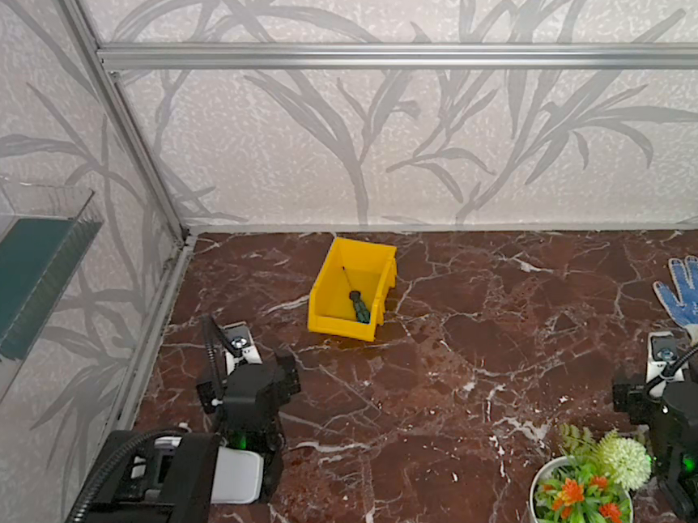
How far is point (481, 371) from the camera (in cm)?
102.6
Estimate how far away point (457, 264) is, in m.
1.183
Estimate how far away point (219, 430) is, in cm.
74.2
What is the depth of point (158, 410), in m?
0.982
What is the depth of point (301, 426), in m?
0.961
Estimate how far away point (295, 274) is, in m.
1.165
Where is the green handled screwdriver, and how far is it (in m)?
(362, 312), 1.069 m
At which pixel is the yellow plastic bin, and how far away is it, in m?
(348, 266), 1.169 m
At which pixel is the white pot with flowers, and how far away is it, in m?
(580, 501), 0.690 m
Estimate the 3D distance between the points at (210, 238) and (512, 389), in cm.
69.2
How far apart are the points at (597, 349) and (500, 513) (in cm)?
34.3
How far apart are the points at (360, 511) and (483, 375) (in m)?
0.297
